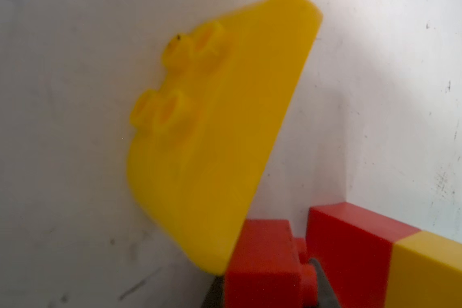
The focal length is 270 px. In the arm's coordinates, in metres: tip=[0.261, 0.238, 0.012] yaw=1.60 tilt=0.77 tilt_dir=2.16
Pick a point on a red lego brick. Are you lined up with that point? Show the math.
Red lego brick: pixel (351, 236)
Going straight down, the gripper lands at: (252, 257)
Gap right in the image ≈ 0.034 m
Gap up in the image ≈ 0.005 m
Image right, in the arm's axes = (cos(yaw), sin(yaw)) = (cos(1.60), sin(1.60)) = (-0.029, 1.000)
Image up, in the arm's axes = (-sin(yaw), cos(yaw)) = (-1.000, -0.029)
Move = gap right × image right + gap up × image up = 0.034 × (-0.029, 1.000) + 0.005 × (-1.000, -0.029) = (-0.006, 0.034) m
New position = tip + move = (0.261, 0.238) + (-0.006, 0.034) = (0.255, 0.272) m
Distance to move = √((-0.006)² + 0.034²) = 0.035 m
Lined up (within 0.02 m)? 0.035 ≥ 0.02, so no
